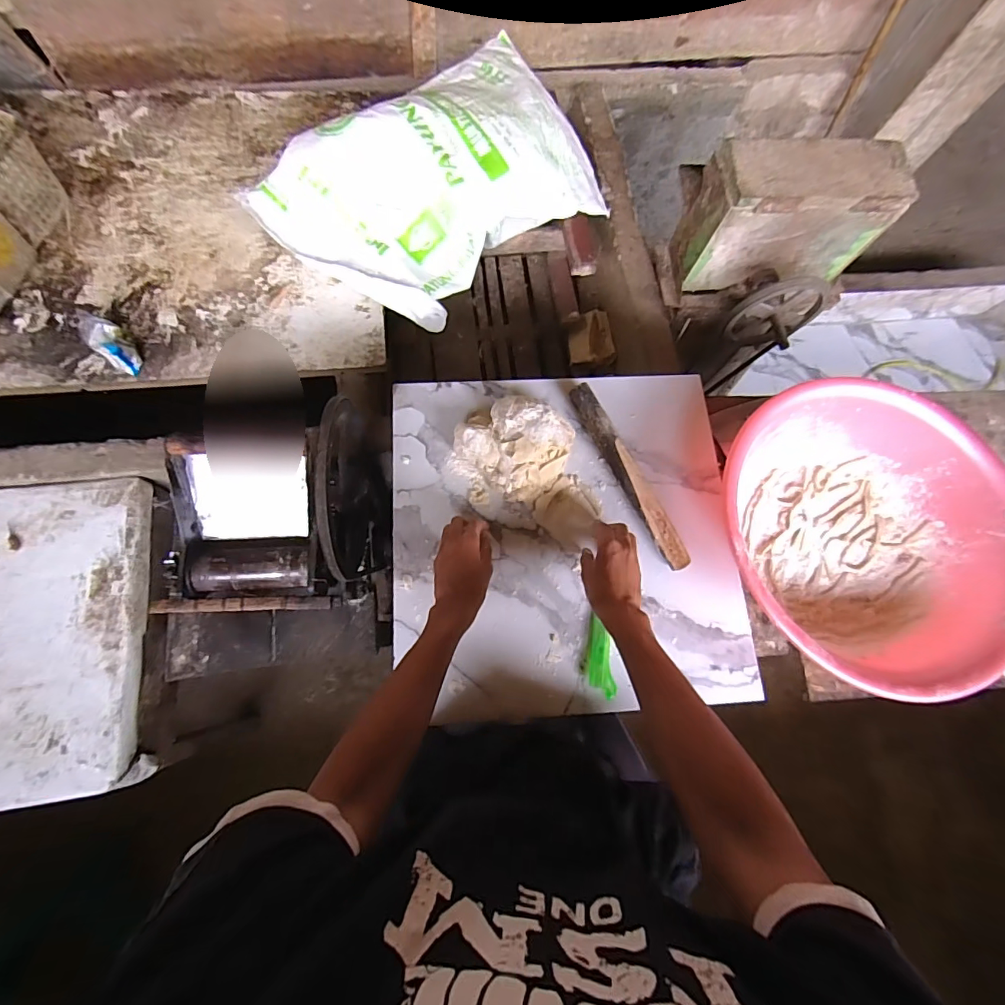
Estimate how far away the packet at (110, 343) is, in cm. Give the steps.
Endpoints: (77, 314), (141, 368)
Actual size ≈ 15.9 cm
Size in pixels = sqrt((141 - 77)^2 + (368 - 314)^2) = 84 px
Focal length ≈ 470 px
Depth = focal length * actual size / size in pixels = 470 * 15.9 / 84 = 89.0 cm
